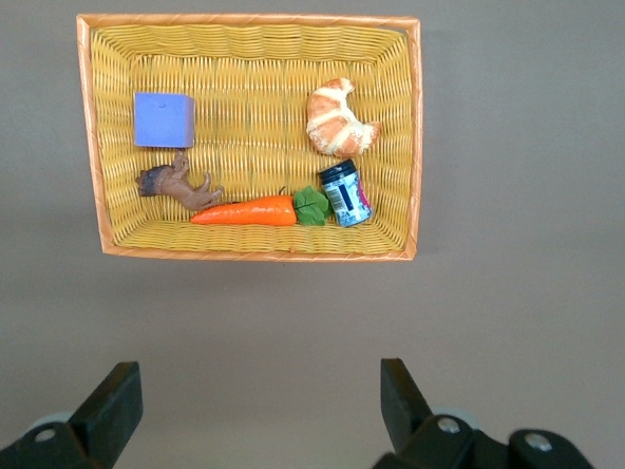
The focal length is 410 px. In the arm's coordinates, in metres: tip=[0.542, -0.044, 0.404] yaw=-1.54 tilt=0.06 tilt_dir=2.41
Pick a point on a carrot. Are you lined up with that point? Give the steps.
Carrot: at (273, 210)
Going straight down, the gripper lands at: (290, 218)
Gap right in the picture ≈ -0.021 m
Gap up in the picture ≈ 0.010 m
Picture right, in the arm's axes = (cos(yaw), sin(yaw)) = (cos(-1.54), sin(-1.54)) = (0.031, -1.000)
Picture up, in the arm's axes = (-sin(yaw), cos(yaw)) = (1.000, 0.031)
Move = gap right × picture right + gap up × picture up = -0.021 × (0.031, -1.000) + 0.010 × (1.000, 0.031) = (0.009, 0.021) m
Target = tip + move = (0.542, -0.044) + (0.009, 0.021) = (0.551, -0.023) m
Distance to move = √(0.009² + 0.021²) = 0.023 m
Lined up (within 0.02 m)? 0.023 ≥ 0.02, so no
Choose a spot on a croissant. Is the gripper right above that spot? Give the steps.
Croissant: at (337, 133)
Going straight down, the gripper lands at: (290, 218)
Gap right in the picture ≈ 0.058 m
Gap up in the picture ≈ 0.105 m
Picture right, in the arm's axes = (cos(yaw), sin(yaw)) = (cos(-1.54), sin(-1.54)) = (0.031, -1.000)
Picture up, in the arm's axes = (-sin(yaw), cos(yaw)) = (1.000, 0.031)
Move = gap right × picture right + gap up × picture up = 0.058 × (0.031, -1.000) + 0.105 × (1.000, 0.031) = (0.107, -0.055) m
Target = tip + move = (0.542, -0.044) + (0.107, -0.055) = (0.649, -0.099) m
Distance to move = √(0.107² + (-0.055)²) = 0.120 m
Lined up (within 0.02 m)? 0.120 ≥ 0.02, so no
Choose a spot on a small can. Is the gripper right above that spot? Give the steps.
Small can: at (340, 179)
Going straight down, the gripper lands at: (290, 218)
Gap right in the picture ≈ 0.063 m
Gap up in the picture ≈ 0.050 m
Picture right, in the arm's axes = (cos(yaw), sin(yaw)) = (cos(-1.54), sin(-1.54)) = (0.031, -1.000)
Picture up, in the arm's axes = (-sin(yaw), cos(yaw)) = (1.000, 0.031)
Move = gap right × picture right + gap up × picture up = 0.063 × (0.031, -1.000) + 0.050 × (1.000, 0.031) = (0.052, -0.061) m
Target = tip + move = (0.542, -0.044) + (0.052, -0.061) = (0.594, -0.105) m
Distance to move = √(0.052² + (-0.061)²) = 0.080 m
Lined up (within 0.02 m)? 0.080 ≥ 0.02, so no
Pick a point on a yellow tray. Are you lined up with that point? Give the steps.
Yellow tray: at (250, 70)
Going straight down, the gripper lands at: (290, 218)
Gap right in the picture ≈ -0.049 m
Gap up in the picture ≈ 0.189 m
Picture right, in the arm's axes = (cos(yaw), sin(yaw)) = (cos(-1.54), sin(-1.54)) = (0.031, -1.000)
Picture up, in the arm's axes = (-sin(yaw), cos(yaw)) = (1.000, 0.031)
Move = gap right × picture right + gap up × picture up = -0.049 × (0.031, -1.000) + 0.189 × (1.000, 0.031) = (0.187, 0.055) m
Target = tip + move = (0.542, -0.044) + (0.187, 0.055) = (0.729, 0.011) m
Distance to move = √(0.187² + 0.055²) = 0.195 m
Lined up (within 0.02 m)? 0.195 ≥ 0.02, so no
